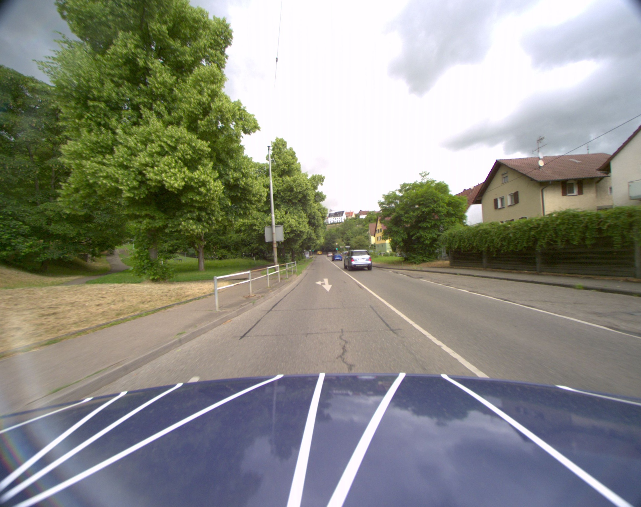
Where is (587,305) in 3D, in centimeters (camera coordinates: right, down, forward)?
(690, 135, 606)

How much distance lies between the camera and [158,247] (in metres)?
12.8

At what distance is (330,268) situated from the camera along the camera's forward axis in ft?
83.7

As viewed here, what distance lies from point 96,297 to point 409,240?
2002 cm

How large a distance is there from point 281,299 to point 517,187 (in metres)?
26.0

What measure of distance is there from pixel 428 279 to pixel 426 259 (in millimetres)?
6820

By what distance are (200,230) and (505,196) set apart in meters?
28.6

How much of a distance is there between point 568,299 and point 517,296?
1.14 meters

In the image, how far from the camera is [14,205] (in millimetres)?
19490

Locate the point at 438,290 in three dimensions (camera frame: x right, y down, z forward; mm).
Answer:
(4702, 1491, 9429)

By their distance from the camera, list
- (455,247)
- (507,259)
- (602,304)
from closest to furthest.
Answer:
1. (602,304)
2. (507,259)
3. (455,247)

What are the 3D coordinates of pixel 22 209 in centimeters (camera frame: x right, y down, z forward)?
(-2442, -360, 1973)

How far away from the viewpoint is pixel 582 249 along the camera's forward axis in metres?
8.74

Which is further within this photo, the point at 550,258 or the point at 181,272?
the point at 181,272

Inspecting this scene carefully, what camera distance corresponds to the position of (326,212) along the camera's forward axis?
124 feet

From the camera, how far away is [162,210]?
1175cm

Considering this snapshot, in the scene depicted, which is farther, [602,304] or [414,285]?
[414,285]

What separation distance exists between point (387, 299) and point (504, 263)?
8286 millimetres

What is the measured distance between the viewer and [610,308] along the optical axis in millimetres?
5683

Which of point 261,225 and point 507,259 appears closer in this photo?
point 507,259

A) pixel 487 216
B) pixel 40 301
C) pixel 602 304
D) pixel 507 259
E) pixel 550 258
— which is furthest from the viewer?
pixel 487 216

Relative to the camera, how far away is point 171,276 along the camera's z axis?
11.2m

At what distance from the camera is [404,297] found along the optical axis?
28.0 feet
